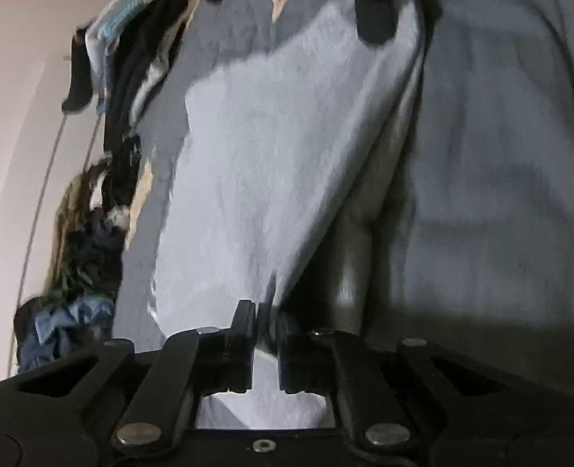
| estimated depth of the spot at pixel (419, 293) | 16.9 cm. |
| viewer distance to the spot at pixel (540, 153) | 13.4 cm. |
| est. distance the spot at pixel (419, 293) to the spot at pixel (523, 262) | 4.8 cm. |
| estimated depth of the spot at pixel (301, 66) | 24.3 cm. |
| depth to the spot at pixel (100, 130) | 175.9 cm. |
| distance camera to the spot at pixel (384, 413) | 6.8 cm. |
